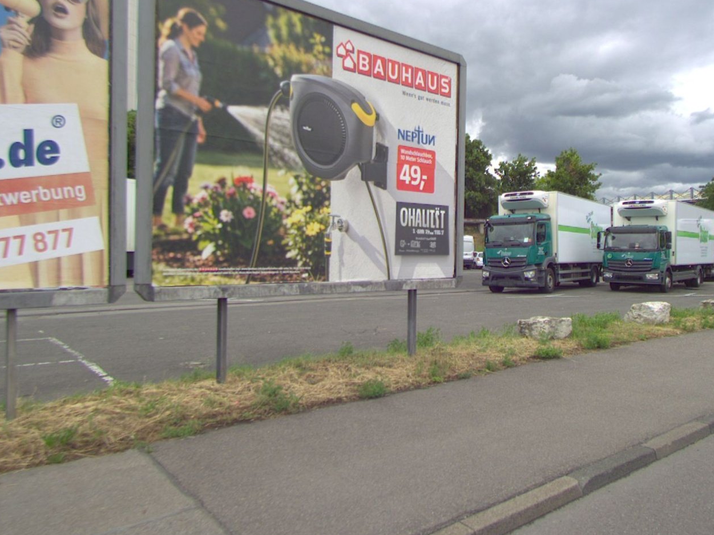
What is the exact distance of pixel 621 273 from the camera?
22009mm

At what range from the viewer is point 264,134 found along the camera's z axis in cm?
534

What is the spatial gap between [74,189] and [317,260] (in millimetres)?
2228

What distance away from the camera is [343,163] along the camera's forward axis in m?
5.85

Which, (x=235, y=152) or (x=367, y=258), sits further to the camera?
(x=367, y=258)

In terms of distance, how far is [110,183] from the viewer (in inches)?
180

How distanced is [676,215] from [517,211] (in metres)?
6.92

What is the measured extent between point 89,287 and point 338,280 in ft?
7.52

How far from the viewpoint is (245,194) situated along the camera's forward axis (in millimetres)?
5222

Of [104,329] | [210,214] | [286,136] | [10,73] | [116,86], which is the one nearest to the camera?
[10,73]

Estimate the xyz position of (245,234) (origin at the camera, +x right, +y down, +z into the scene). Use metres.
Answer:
(-1.01, -0.30, 5.23)

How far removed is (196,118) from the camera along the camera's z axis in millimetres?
4896

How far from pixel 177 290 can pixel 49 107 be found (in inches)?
63.7

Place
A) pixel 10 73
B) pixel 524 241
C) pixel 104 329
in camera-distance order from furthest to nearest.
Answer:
pixel 524 241
pixel 104 329
pixel 10 73

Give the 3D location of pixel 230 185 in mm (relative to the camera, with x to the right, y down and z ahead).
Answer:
(-1132, -720, 5189)

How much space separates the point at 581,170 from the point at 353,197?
59303 mm

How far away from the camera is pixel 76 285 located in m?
4.44

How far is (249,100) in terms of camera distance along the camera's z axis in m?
5.19

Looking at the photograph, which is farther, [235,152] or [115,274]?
[235,152]

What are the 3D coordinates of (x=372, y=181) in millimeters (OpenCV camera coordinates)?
(183, -901, 6132)

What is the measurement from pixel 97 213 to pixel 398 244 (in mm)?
3073

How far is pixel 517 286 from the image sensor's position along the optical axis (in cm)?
2511
